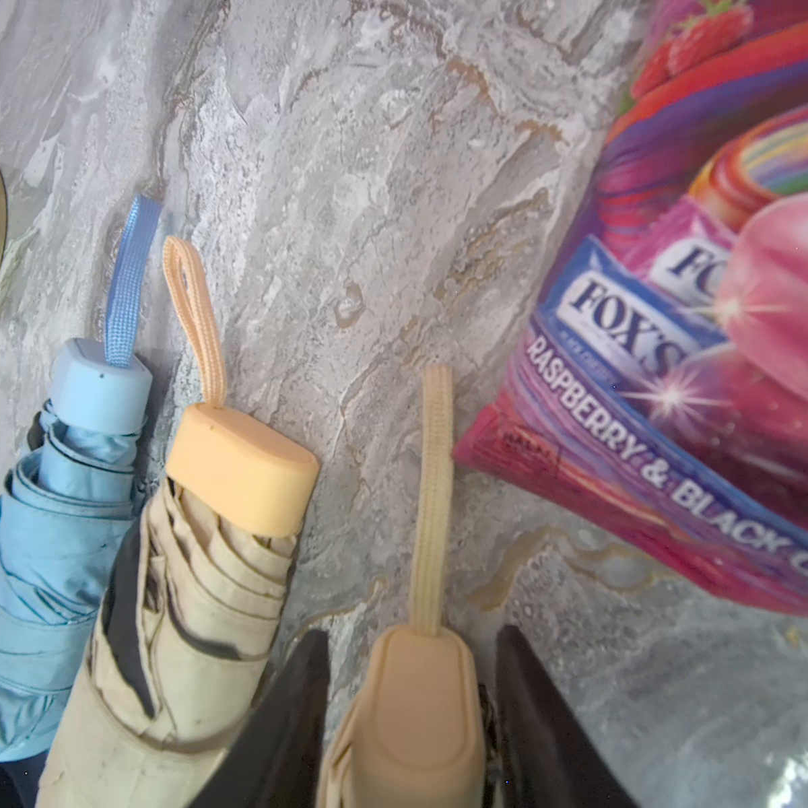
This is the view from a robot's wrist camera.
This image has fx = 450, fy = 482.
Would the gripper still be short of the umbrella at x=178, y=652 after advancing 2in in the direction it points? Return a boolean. False
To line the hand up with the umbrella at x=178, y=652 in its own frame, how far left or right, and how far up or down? Shift 66mm left and 32mm down.
